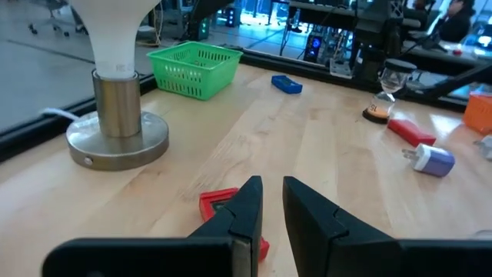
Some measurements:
Sorting items by how far they are from the camera, closest first, does the red timer located at 214,199 come after the red block located at 402,126?
Answer:
no
Moving your eyes upward from the bottom of the picture, which do you hit first: the red timer located at 214,199 or the red block located at 402,126?
Answer:
the red timer
Is 'go right' good advice for getting the gripper to the red block located at 402,126, judging by the camera view?
Answer:
yes
Trimming the image upward from its lower edge, which of the red block located at 402,126 or the red timer located at 214,199 is the last to be trimmed off?
Answer:
the red block
Which of the red block located at 402,126 or the red timer located at 214,199 would come nearer the other if slid rightward in the camera's view?
Answer:
the red timer
Suppose we store range-from-camera for the red block located at 402,126 and the red timer located at 214,199. Which gets the maximum of the two ranges, the red timer located at 214,199 or the red block located at 402,126?
Answer:
the red block
